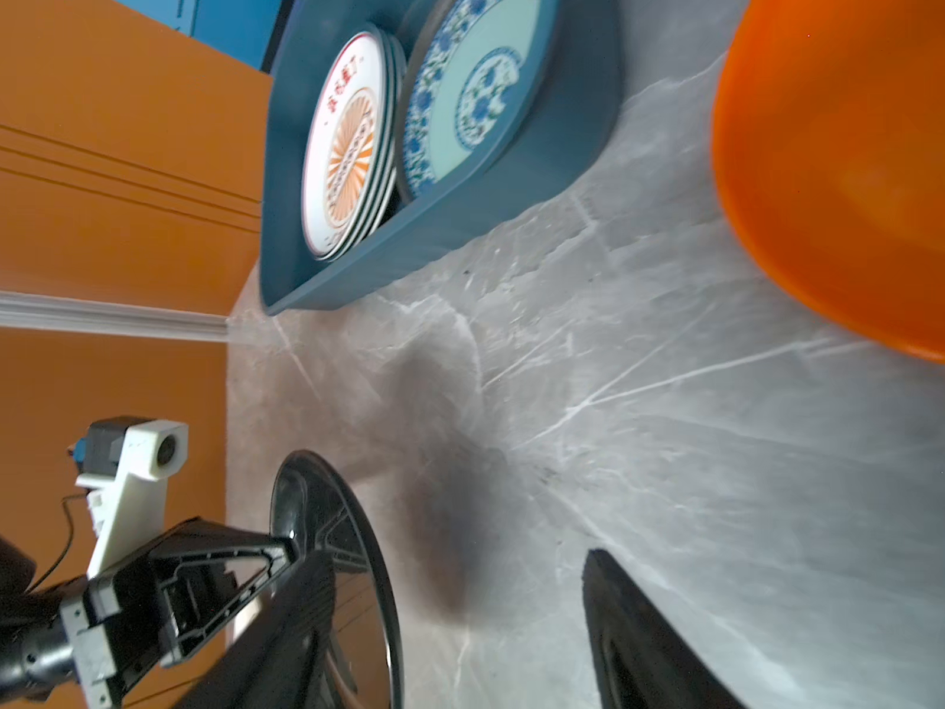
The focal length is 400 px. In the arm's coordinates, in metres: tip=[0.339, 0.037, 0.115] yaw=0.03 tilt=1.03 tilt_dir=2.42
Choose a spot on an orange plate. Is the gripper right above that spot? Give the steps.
Orange plate: pixel (877, 101)
Going straight down, the gripper lands at: (651, 504)
Offset right in the picture ≈ 0.078 m
Offset up in the picture ≈ 0.117 m
Picture right, in the arm's axes = (cos(yaw), sin(yaw)) = (cos(0.03), sin(0.03)) = (1.000, 0.030)
Picture up, in the arm's axes = (-sin(yaw), cos(yaw)) = (-0.030, 1.000)
Move = offset right × picture right + offset up × picture up = 0.078 × (1.000, 0.030) + 0.117 × (-0.030, 1.000) = (0.074, 0.119) m
Goal = tip + move = (0.339, 0.037) + (0.074, 0.119) = (0.413, 0.156) m
Distance to move = √(0.074² + 0.119²) = 0.140 m
Lined up (within 0.02 m)? 0.140 ≥ 0.02, so no
